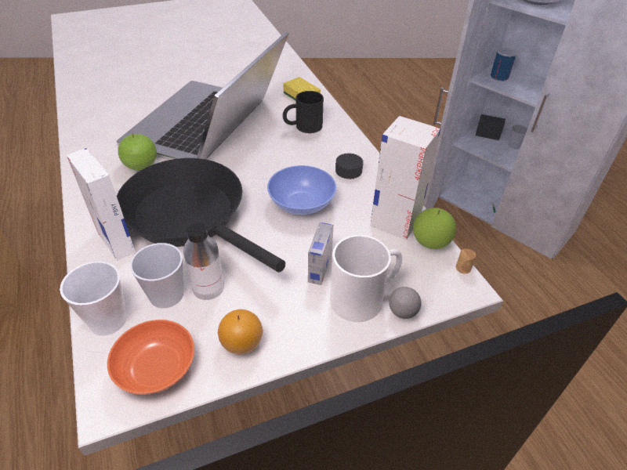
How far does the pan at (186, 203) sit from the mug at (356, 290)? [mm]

That's roughly 433 mm.

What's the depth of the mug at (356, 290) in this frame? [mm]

Depth: 750 mm.

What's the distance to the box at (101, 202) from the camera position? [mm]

Estimated at 802 mm.

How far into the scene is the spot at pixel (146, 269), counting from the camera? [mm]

The camera is 817 mm from the spot at pixel (146, 269).

